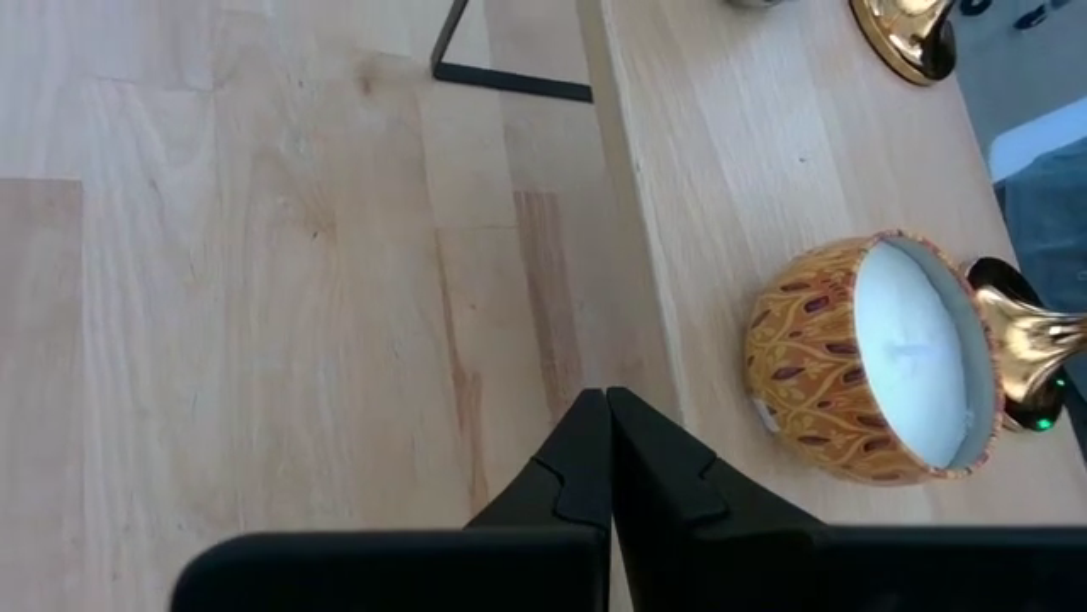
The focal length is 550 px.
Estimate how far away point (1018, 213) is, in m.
0.631
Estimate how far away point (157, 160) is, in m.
0.227
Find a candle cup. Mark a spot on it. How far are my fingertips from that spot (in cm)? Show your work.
Where the fingertips would meet: at (598, 407), depth ≈ 11.0 cm
Candle cup: at (873, 381), depth ≈ 11.7 cm
Forward = object depth − fingertip depth = 11.7 − 11.0 = 0.7 cm
Right of the fingertips ≈ 6.0 cm
Down from the fingertips ≈ -0.4 cm
Distance = √(forward² + right² + down²) = √(0.7² + 6.0² + (-0.4)²) = 6.1 cm
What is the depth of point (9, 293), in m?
0.196
